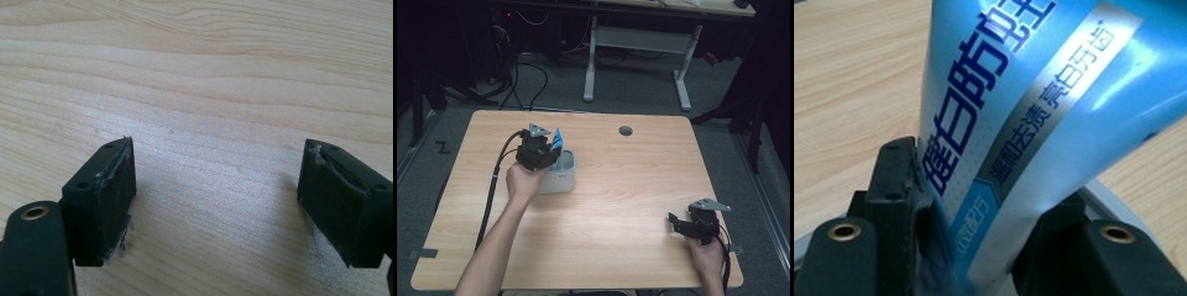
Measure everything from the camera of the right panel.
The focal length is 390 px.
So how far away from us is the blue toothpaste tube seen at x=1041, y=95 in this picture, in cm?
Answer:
6.8 cm
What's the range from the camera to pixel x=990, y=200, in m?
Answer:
0.077 m
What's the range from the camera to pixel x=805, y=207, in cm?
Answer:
22.7 cm
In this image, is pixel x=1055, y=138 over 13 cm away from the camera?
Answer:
Nope
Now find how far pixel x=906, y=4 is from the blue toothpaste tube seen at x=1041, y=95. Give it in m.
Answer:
0.329 m
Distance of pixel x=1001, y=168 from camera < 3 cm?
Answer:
Nope
